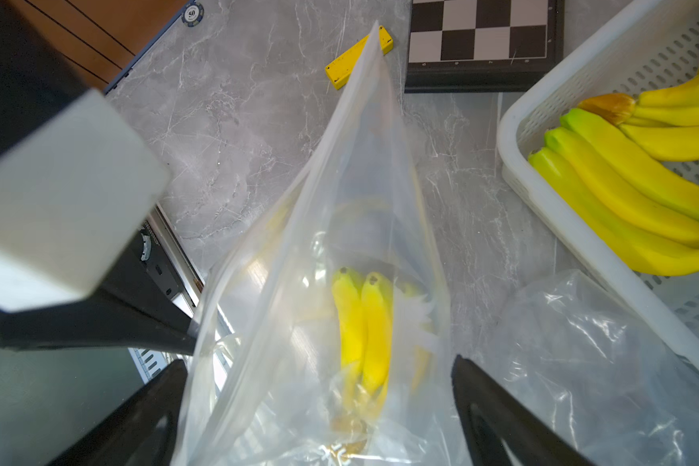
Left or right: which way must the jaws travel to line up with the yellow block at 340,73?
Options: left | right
right
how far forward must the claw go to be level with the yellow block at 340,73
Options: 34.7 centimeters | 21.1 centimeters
34.7 centimeters
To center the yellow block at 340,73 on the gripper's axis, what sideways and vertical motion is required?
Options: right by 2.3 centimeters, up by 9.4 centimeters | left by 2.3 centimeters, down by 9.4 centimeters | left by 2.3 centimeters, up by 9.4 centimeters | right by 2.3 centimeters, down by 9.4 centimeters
right by 2.3 centimeters, up by 9.4 centimeters
